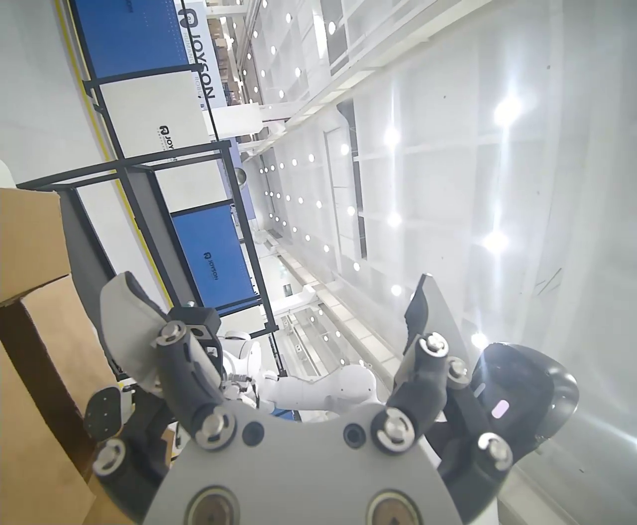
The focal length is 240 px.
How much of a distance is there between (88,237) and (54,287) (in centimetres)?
99.4

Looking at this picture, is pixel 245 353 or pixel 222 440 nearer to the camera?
pixel 222 440

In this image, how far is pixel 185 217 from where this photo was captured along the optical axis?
2.768m

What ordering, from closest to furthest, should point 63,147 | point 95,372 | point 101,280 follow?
1. point 95,372
2. point 101,280
3. point 63,147

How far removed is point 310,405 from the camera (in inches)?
26.74

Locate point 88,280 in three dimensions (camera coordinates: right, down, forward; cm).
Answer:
(-90.6, 5.4, 95.7)

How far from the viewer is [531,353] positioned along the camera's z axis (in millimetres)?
437

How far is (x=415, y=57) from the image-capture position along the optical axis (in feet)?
11.523

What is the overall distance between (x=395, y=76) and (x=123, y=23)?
12.400 feet

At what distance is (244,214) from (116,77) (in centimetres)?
261.3

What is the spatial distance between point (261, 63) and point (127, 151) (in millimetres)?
4421

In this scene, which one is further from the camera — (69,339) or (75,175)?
(75,175)

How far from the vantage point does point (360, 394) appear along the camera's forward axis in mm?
636

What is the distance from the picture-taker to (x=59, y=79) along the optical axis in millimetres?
1667

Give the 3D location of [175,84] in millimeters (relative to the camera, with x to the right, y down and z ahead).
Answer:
(-1332, -1886, 2348)

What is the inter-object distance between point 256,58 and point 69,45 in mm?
4351

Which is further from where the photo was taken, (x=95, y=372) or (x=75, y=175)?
(x=75, y=175)

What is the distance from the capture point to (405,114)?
12.695 feet

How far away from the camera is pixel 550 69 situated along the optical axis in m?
2.472

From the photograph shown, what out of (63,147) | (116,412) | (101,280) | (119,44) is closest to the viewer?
(116,412)

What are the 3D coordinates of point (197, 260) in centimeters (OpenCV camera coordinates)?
(-134.5, -8.0, 298.0)

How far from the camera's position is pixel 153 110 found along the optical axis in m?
2.374

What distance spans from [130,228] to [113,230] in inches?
11.94
